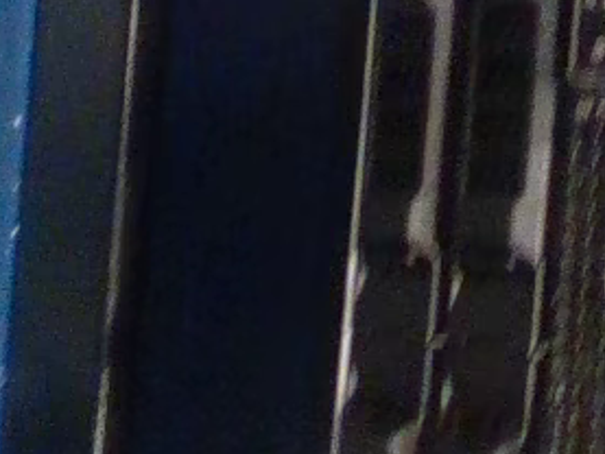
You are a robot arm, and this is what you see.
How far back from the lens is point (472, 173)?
The depth is 0.305 meters.

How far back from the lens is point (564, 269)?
The depth is 0.288 meters.

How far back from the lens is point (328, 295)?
The depth is 0.326 meters.

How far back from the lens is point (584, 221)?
The depth is 0.286 meters.

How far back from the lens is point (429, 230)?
The depth is 0.313 meters.

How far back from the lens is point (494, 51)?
The depth is 0.303 meters.

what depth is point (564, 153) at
Roughly 0.290 meters.

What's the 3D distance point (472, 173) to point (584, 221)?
0.031 meters or so.

